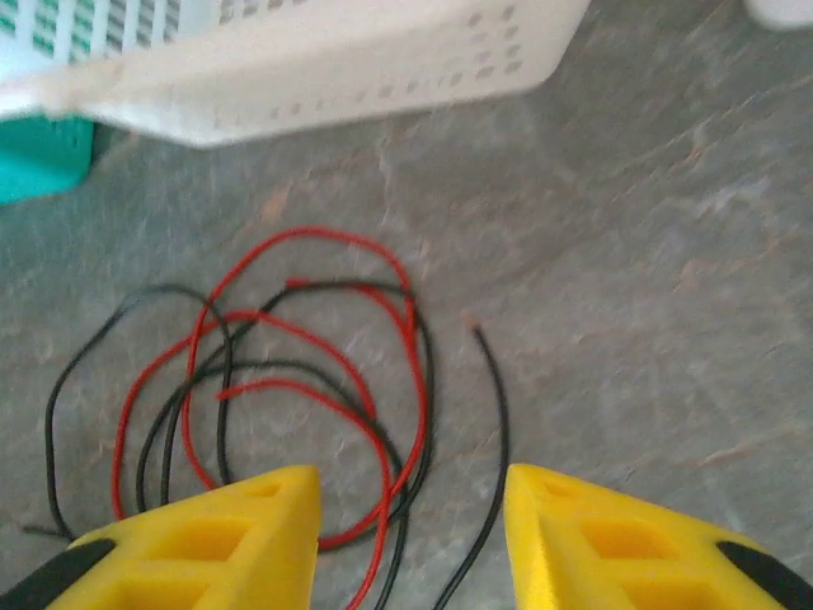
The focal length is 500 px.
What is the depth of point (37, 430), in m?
0.269
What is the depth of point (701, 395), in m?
0.185
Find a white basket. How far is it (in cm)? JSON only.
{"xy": [249, 69], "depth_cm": 14.1}
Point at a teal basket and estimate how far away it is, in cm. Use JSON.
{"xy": [43, 153], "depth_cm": 25.7}
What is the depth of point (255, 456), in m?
0.230
